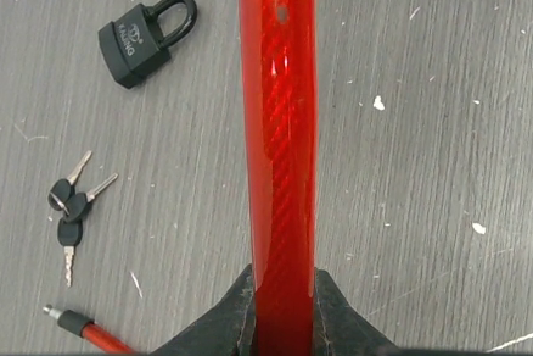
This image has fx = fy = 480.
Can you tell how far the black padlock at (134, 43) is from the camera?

0.391 m

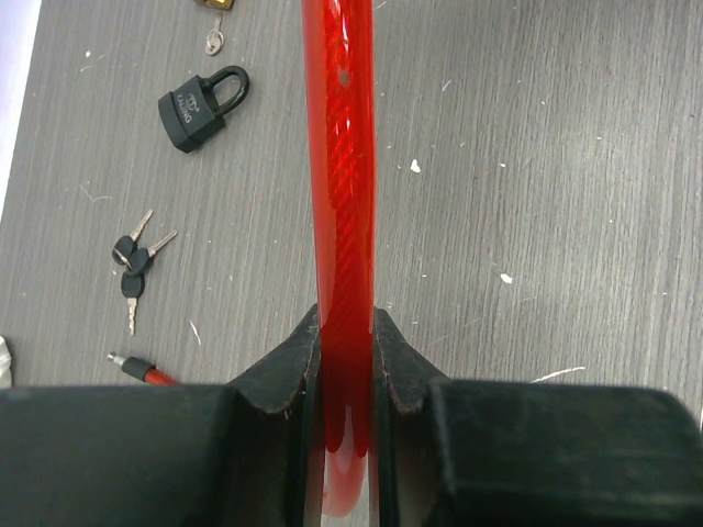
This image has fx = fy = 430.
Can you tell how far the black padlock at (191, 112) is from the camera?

0.384 m

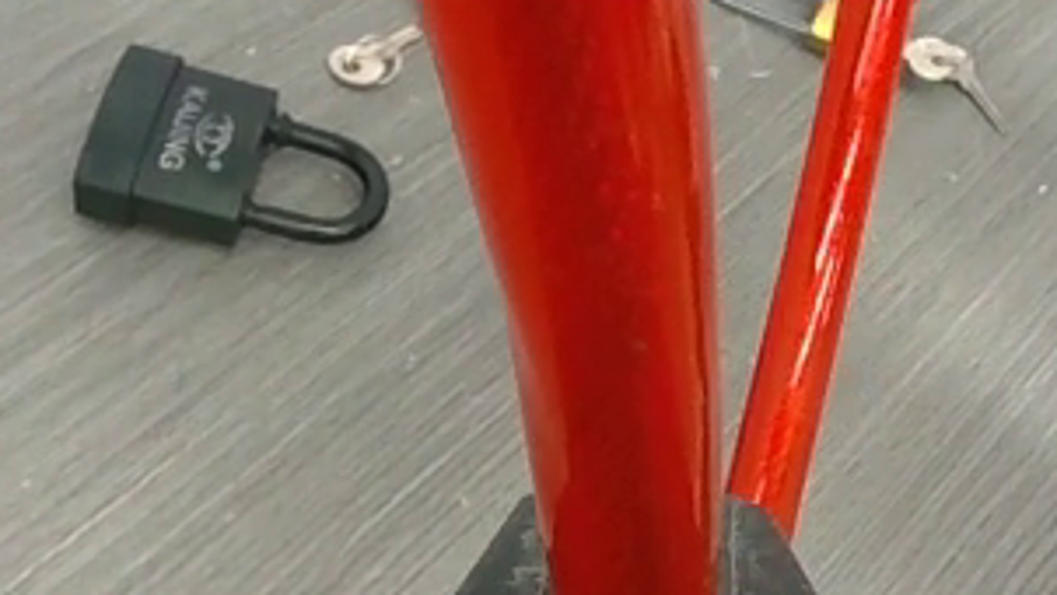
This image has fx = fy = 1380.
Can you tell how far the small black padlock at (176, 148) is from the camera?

0.407 m

